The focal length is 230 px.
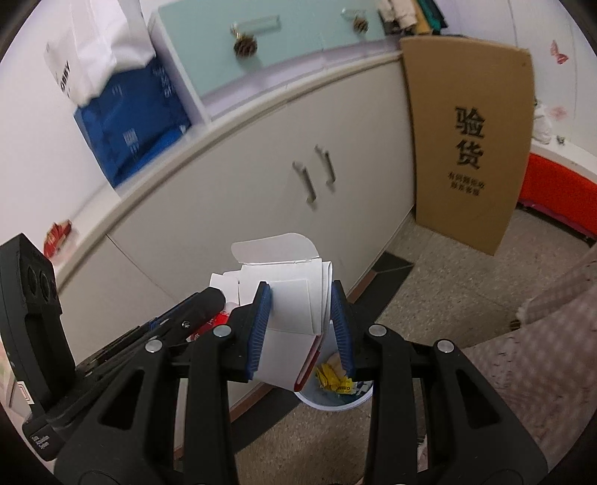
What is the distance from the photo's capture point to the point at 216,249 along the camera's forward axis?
389 mm

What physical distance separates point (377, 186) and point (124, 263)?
683 mm

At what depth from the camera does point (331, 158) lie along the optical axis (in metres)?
0.51

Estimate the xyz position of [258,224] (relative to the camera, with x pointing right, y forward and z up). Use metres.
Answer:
(-0.078, 0.434, 0.008)

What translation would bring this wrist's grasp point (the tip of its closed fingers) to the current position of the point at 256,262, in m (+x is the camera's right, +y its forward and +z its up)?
(-0.028, 0.011, 0.016)

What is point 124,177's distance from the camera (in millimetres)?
360

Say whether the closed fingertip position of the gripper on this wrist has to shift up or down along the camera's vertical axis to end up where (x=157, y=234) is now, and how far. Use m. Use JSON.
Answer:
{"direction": "up", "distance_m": 0.028}

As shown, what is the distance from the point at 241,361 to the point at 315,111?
0.46m

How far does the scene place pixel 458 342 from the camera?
1.906 feet

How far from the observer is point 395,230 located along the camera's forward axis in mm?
927

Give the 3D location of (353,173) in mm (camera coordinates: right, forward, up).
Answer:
(140, 582, 145)

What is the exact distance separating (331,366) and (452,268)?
0.61m

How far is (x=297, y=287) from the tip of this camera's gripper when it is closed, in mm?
11

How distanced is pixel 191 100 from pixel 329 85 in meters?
0.29

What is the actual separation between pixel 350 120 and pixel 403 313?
672mm

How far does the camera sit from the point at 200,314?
11.6 centimetres

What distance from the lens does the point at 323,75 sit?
0.42 meters

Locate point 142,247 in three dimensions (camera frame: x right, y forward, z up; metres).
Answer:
(-0.239, 0.292, -0.027)

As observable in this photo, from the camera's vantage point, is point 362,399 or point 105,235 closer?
point 105,235

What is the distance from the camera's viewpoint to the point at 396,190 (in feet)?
2.62

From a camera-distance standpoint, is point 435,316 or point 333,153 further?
point 435,316

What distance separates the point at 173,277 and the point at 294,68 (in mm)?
525

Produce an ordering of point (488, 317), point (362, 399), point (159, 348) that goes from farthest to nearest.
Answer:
point (488, 317) > point (362, 399) > point (159, 348)

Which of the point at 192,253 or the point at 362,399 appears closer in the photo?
the point at 192,253

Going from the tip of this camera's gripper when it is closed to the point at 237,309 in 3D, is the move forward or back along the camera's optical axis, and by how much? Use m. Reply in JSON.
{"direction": "back", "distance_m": 0.036}

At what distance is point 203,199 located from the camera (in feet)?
1.12

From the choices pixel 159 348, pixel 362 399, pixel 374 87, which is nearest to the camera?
pixel 159 348
